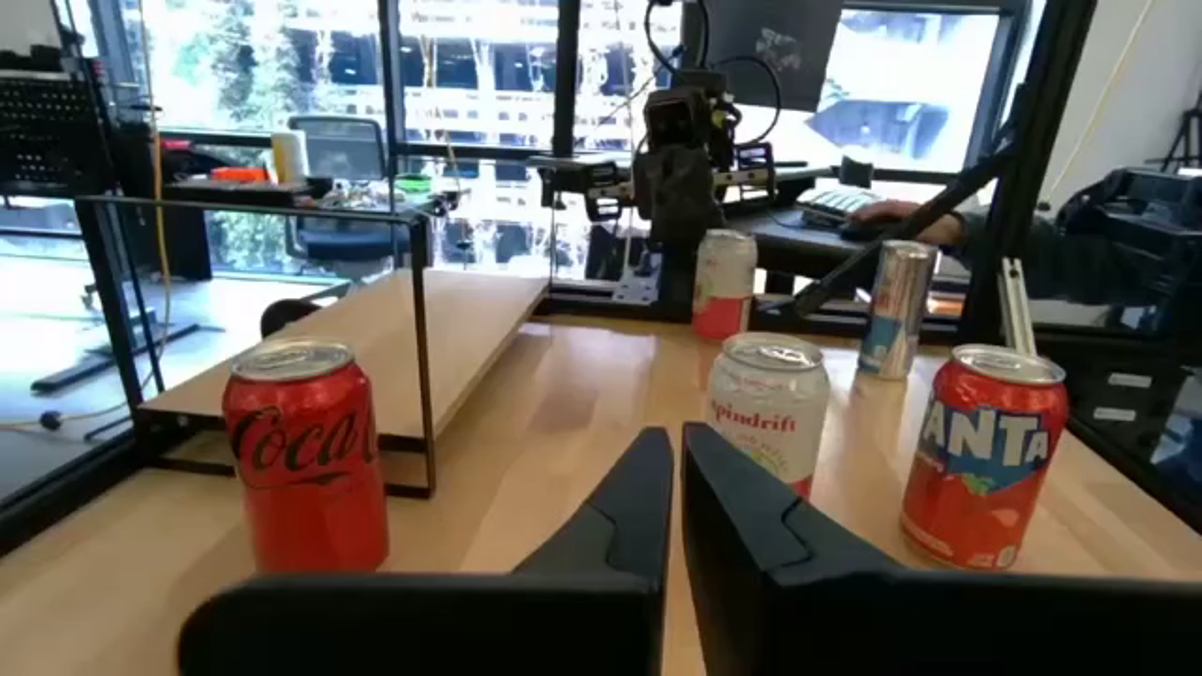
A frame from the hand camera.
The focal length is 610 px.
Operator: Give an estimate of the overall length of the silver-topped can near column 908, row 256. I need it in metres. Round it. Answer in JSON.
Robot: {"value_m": 0.14}
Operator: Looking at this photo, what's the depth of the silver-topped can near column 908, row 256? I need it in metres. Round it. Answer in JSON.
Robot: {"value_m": 0.59}
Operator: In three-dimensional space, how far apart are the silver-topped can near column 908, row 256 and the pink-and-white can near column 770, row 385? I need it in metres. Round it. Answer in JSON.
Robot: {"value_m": 0.36}
